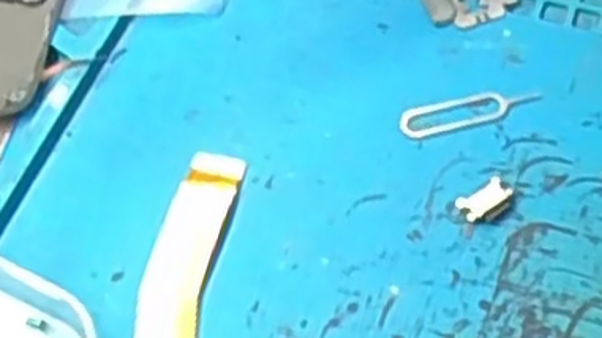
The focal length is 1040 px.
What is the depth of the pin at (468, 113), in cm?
24.0
